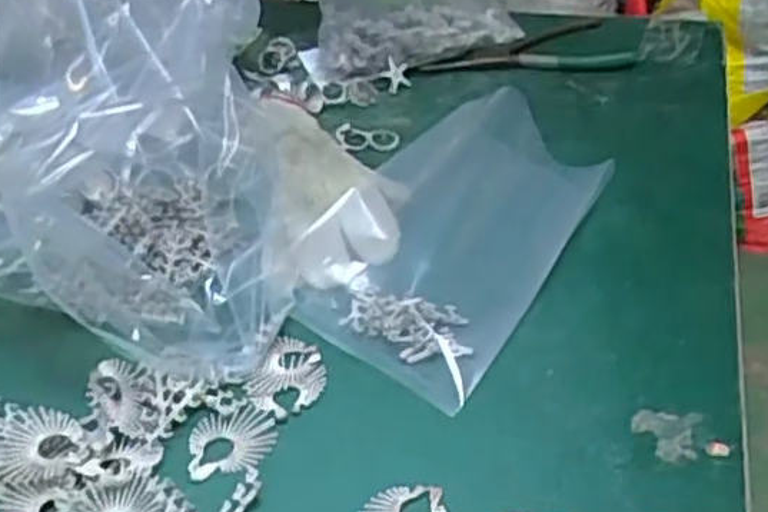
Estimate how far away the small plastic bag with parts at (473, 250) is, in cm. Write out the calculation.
Edge pixels: (521, 94), (350, 355)
True size ≈ 18.6 cm
Size in the image = √((521 - 350)² + (355 - 94)²) = 312 px
Focal length ≈ 910 px
Distance = focal length · true size / size in the image = 910 · 18.6 / 312 = 54.2 cm
